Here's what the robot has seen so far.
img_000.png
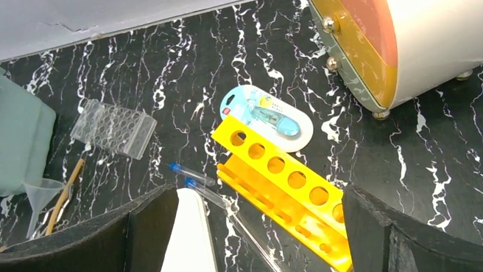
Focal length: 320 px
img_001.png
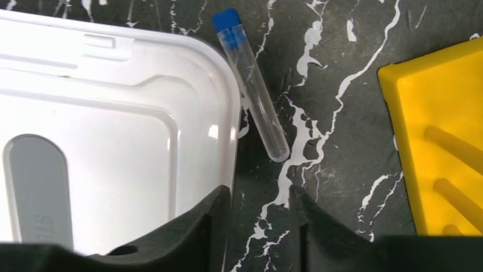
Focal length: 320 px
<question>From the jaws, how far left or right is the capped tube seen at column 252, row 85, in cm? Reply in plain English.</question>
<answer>About 0.3 cm left, I think.</answer>
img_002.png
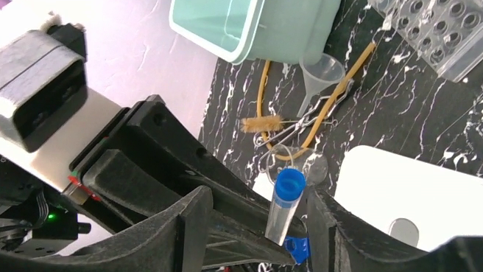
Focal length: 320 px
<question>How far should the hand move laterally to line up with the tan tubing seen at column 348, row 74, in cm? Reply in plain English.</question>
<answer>I'd say 10.7 cm right.</answer>
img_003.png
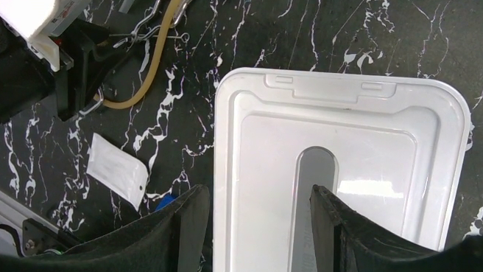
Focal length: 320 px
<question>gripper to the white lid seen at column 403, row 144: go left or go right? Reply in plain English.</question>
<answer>Should be right.</answer>
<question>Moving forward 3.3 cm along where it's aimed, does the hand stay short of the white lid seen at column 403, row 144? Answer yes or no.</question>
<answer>Yes.</answer>
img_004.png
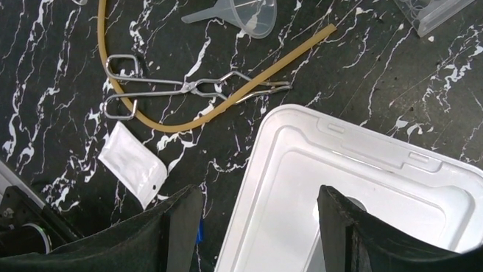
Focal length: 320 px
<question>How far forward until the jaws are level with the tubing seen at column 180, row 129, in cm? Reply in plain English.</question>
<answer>16.9 cm or so.</answer>
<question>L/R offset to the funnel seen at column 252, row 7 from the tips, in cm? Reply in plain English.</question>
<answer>1.1 cm left or so.</answer>
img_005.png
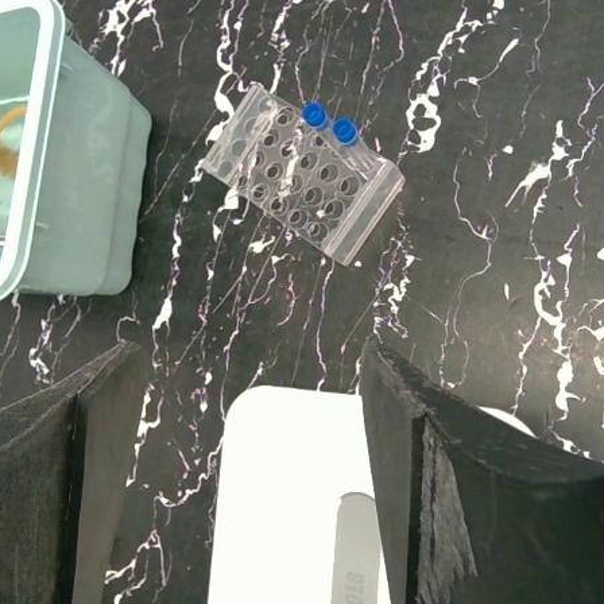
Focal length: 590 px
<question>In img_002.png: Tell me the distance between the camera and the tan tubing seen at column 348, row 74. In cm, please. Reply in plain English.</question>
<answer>Close to 41.2 cm.</answer>
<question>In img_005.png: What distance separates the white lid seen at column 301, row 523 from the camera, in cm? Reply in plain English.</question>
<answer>Somewhere near 39.5 cm.</answer>
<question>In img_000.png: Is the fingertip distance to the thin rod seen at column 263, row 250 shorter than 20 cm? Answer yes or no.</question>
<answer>No.</answer>
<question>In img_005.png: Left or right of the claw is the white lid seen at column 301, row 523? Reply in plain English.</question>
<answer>Right!</answer>
